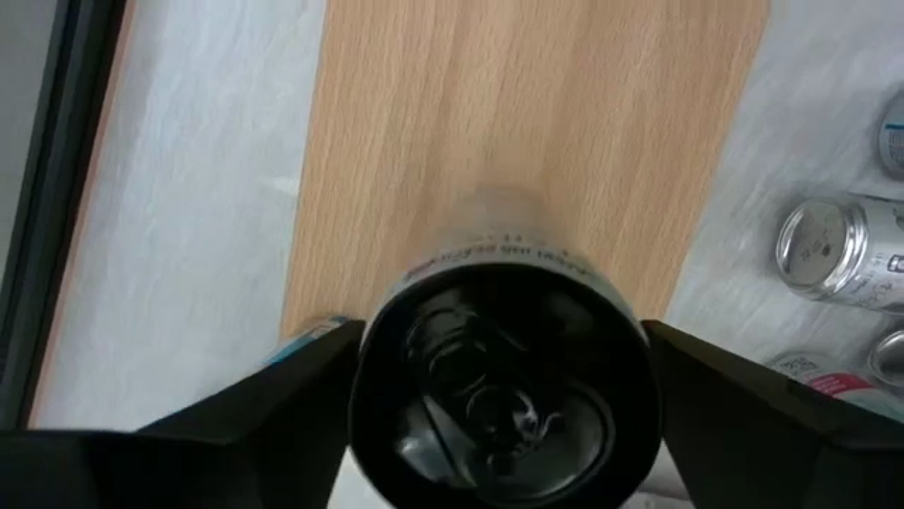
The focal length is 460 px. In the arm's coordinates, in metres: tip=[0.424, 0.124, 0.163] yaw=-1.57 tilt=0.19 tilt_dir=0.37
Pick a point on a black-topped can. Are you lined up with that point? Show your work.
Black-topped can: pixel (503, 389)
Spot straight below the gripper: (498, 338)
Offset right in the picture ≈ 0.000 m
Offset up in the picture ≈ 0.002 m
Picture right, in the arm's axes = (cos(yaw), sin(yaw)) = (cos(-1.57), sin(-1.57)) = (0.001, -1.000)
Picture up, in the arm's axes = (-sin(yaw), cos(yaw)) = (1.000, 0.001)
Move = offset right · picture right + offset up · picture up = 0.000 · (0.001, -1.000) + 0.002 · (1.000, 0.001) = (0.002, 0.000) m
Goal = tip + move = (0.424, 0.124) + (0.002, 0.000) = (0.426, 0.124) m
Length of the move = √(0.002² + 0.000²) = 0.002 m
Lined up (within 0.02 m)? 0.002 < 0.02, so yes
